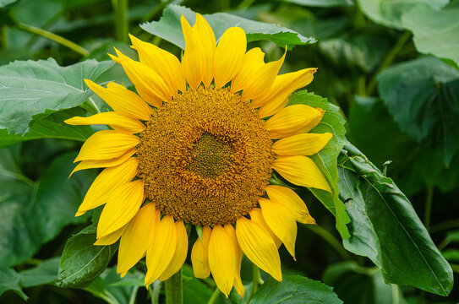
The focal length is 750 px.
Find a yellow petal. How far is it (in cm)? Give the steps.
Location: (109, 121)
Endpoints: (65, 120), (144, 126)
Size in the image = √((144 - 65)² + (126 - 120)²) = 79 px
True size ≈ 6.3 cm
Depth = focal length · true size / size in the image = 750 · 6.3 / 79 = 59.8 cm
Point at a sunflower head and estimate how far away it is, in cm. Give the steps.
Location: (200, 156)
Endpoints: (167, 278), (231, 27)
Size in the image = √((231 - 167)² + (278 - 27)²) = 259 px
True size ≈ 20.7 cm
Depth = focal length · true size / size in the image = 750 · 20.7 / 259 = 59.9 cm
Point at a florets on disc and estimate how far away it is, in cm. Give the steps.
Location: (204, 156)
Endpoints: (196, 224), (213, 89)
Size in the image = √((213 - 196)² + (224 - 89)²) = 136 px
True size ≈ 10.9 cm
Depth = focal length · true size / size in the image = 750 · 10.9 / 136 = 60.1 cm
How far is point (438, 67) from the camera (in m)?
1.01
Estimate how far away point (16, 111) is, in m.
0.61
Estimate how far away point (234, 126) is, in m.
0.60
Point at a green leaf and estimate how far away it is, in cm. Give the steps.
Location: (220, 25)
Endpoints: (142, 24), (314, 39)
Size in the image = √((314 - 142)² + (39 - 24)²) = 173 px
True size ≈ 15.9 cm
Depth = focal length · true size / size in the image = 750 · 15.9 / 173 = 68.9 cm
